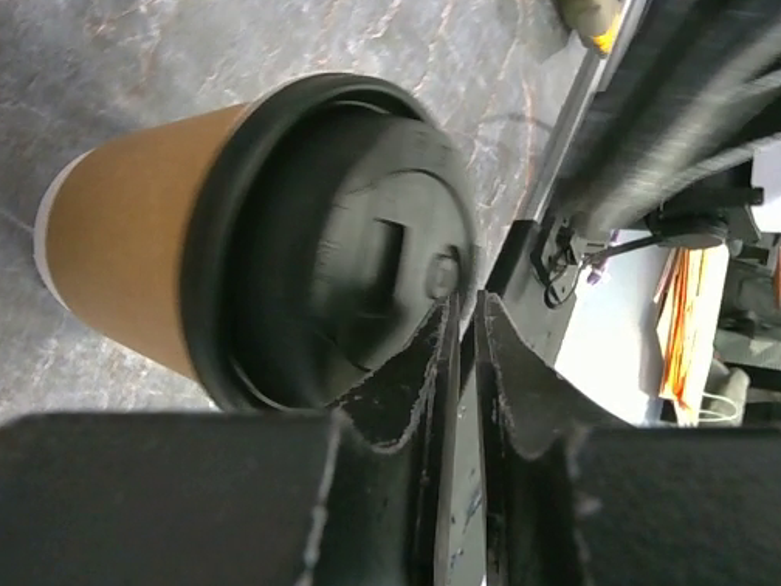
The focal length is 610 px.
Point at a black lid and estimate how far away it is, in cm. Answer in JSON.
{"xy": [330, 231], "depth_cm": 11.9}
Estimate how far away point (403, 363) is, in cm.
9.9
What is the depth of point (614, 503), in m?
0.035
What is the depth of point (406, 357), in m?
0.102
